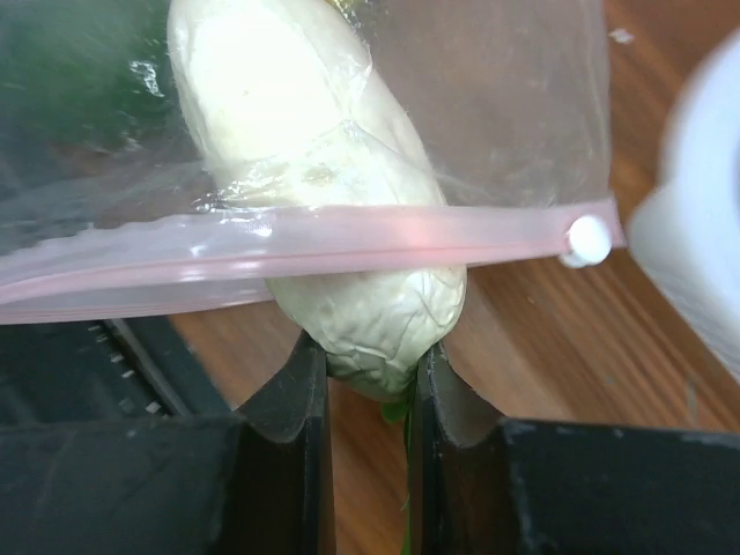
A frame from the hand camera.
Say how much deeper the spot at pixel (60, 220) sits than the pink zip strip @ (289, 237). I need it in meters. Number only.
0.088

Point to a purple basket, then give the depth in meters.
Purple basket not found

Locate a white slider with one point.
(587, 239)

